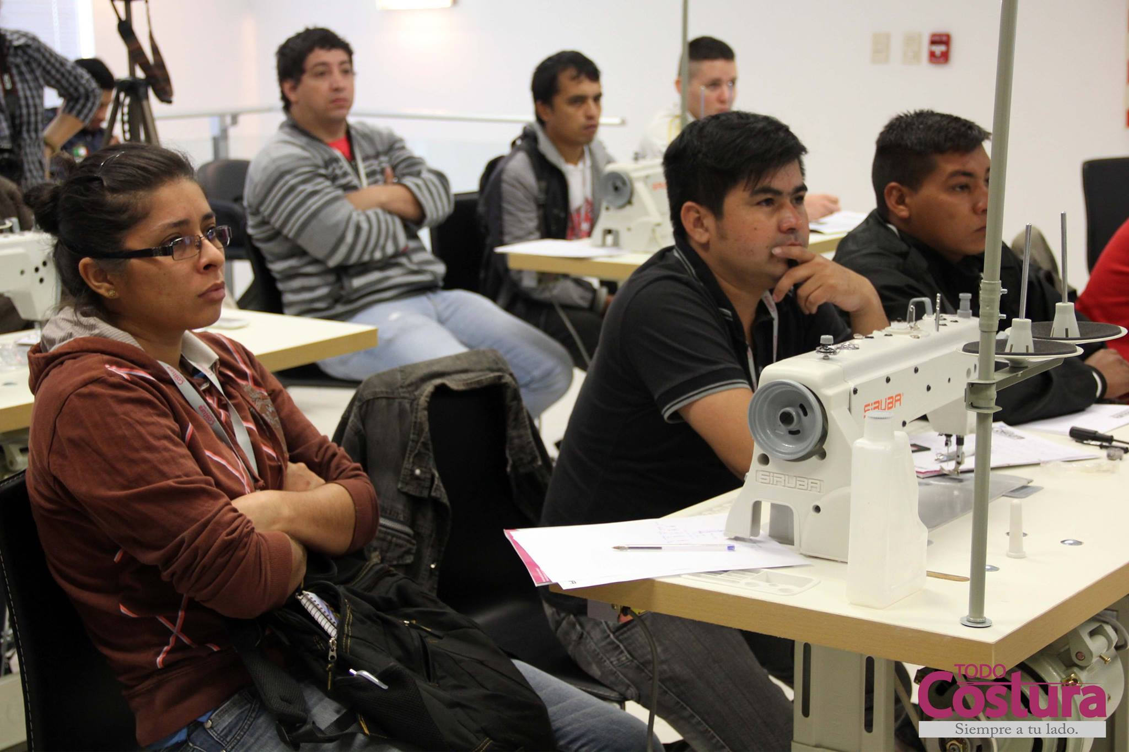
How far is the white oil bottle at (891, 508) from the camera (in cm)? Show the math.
Opposite edges: (889, 411), (881, 608)
Physical size across the view ≈ 19.7 cm
Size in the image = √((889 - 881)² + (608 - 411)²) = 197 px
Focal length ≈ 1210 px
Depth = focal length × physical size / size in the image = 1210 × 19.7 / 197 = 121.0 cm
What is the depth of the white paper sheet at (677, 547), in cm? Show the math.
Opposite edges: (526, 568), (791, 547)
Physical size across the view ≈ 30.1 cm
Size in the image = √((791 - 526)² + (568 - 547)²) = 266 px
Depth = focal length × physical size / size in the image = 1210 × 30.1 / 266 = 136.9 cm
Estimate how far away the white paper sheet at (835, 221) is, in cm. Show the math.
Opposite edges: (809, 224), (865, 218)
Physical size across the view ≈ 18.3 cm
Size in the image = √((865 - 809)² + (224 - 218)²) = 56 px
Depth = focal length × physical size / size in the image = 1210 × 18.3 / 56 = 395.4 cm
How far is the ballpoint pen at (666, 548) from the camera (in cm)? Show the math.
Opposite edges: (611, 548), (735, 547)
Physical size across the view ≈ 14.2 cm
Size in the image = √((735 - 611)² + (548 - 547)²) = 124 px
Depth = focal length × physical size / size in the image = 1210 × 14.2 / 124 = 138.6 cm
